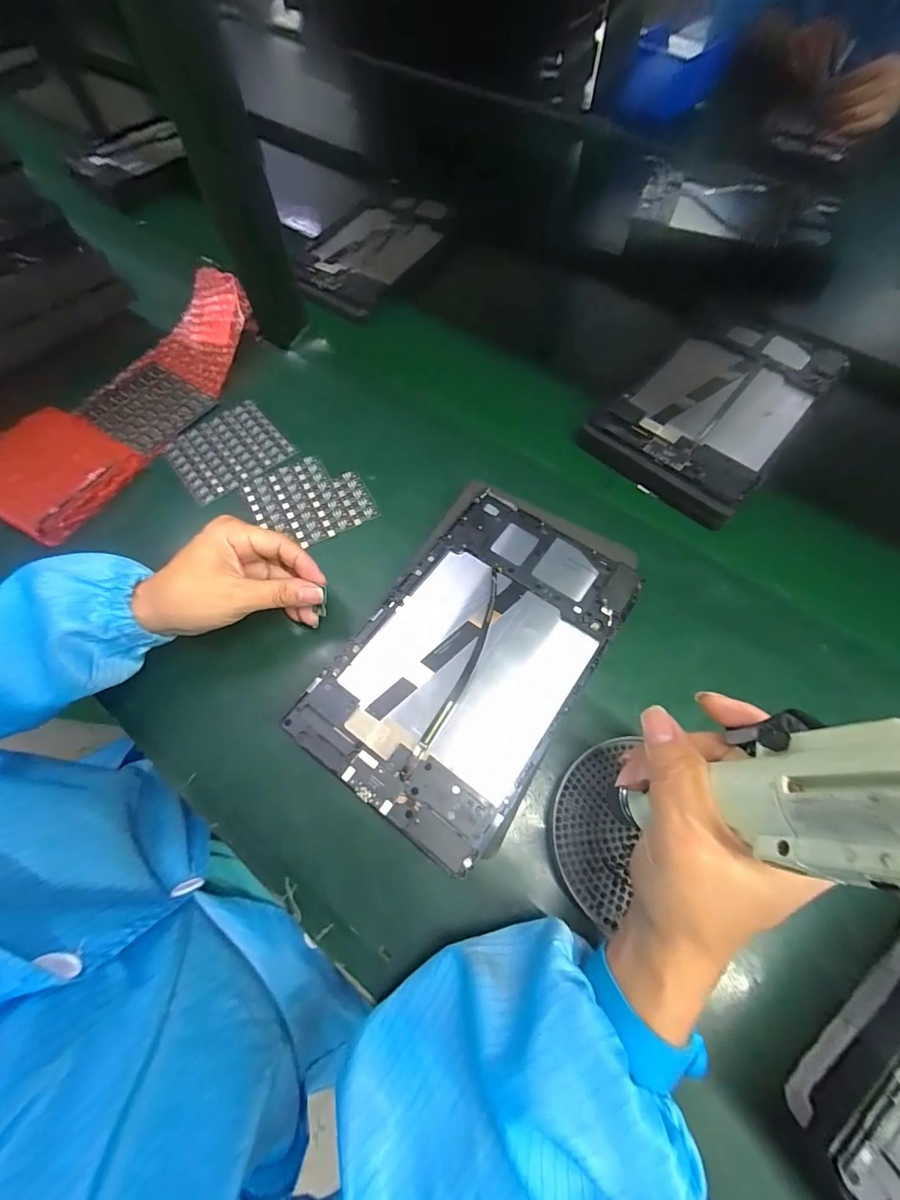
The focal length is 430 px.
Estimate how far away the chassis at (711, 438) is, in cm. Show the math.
Endpoints: (773, 330), (647, 492)
Real size ≈ 20.4 cm
Size in the image = √((773 - 647)² + (492 - 330)²) = 205 px
Distance = focal length × real size / size in the image = 430 × 20.4 / 205 = 42.8 cm
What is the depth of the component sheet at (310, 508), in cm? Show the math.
Endpoints: (258, 524), (360, 478)
Real size ≈ 10.3 cm
Size in the image = √((360 - 258)² + (524 - 478)²) = 112 px
Distance = focal length × real size / size in the image = 430 × 10.3 / 112 = 39.5 cm
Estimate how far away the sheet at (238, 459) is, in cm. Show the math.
Endpoints: (182, 484), (271, 422)
Real size ≈ 10.6 cm
Size in the image = √((271 - 182)² + (484 - 422)²) = 108 px
Distance = focal length × real size / size in the image = 430 × 10.6 / 108 = 42.2 cm
